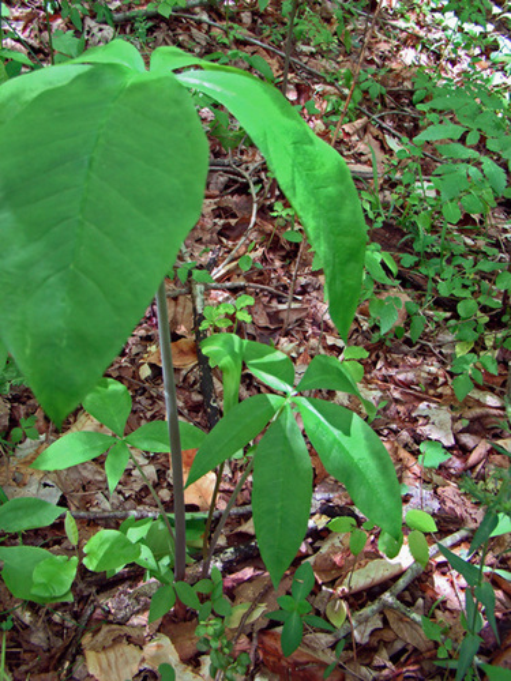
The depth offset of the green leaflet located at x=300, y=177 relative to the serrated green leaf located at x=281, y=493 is -4.6 inches.
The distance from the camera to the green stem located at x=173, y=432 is 22.0 inches.
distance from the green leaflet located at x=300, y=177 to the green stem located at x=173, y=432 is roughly 9.4 inches
